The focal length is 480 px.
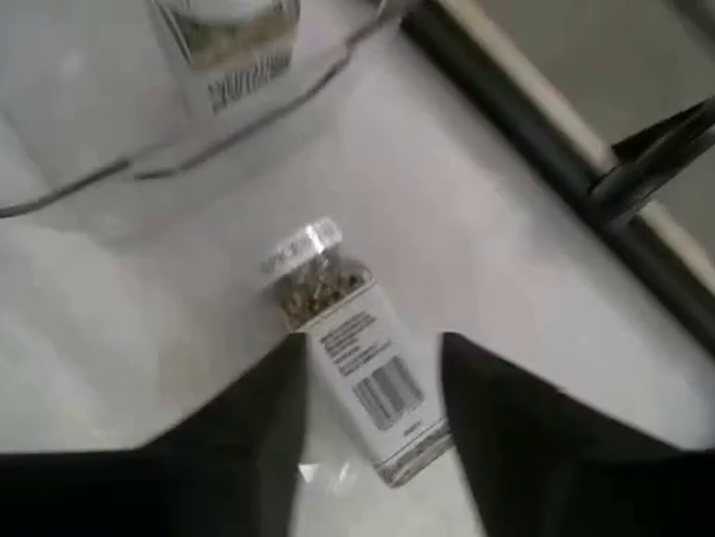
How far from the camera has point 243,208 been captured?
22.6 cm

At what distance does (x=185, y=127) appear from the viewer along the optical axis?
22.4 centimetres

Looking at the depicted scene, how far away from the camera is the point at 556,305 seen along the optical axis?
25.8 cm

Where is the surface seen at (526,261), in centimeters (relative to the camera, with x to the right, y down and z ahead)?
(8.7, -0.3, 25.7)

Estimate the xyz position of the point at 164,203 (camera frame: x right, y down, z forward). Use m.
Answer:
(-0.089, -0.030, 0.218)

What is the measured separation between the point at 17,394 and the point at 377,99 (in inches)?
8.47

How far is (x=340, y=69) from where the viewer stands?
0.802 feet

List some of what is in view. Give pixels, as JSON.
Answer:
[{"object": "silver-lidded spice jar", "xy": [347, 351]}]

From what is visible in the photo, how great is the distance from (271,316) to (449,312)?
0.288ft

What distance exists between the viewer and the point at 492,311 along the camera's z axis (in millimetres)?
250

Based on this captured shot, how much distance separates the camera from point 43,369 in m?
0.201

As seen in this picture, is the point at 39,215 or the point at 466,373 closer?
the point at 466,373

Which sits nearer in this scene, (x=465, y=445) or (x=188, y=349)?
(x=465, y=445)

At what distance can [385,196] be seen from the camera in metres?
0.243

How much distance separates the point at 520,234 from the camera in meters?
0.257

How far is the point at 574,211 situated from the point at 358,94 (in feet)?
0.428

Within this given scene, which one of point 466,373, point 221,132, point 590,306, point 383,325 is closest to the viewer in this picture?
point 466,373
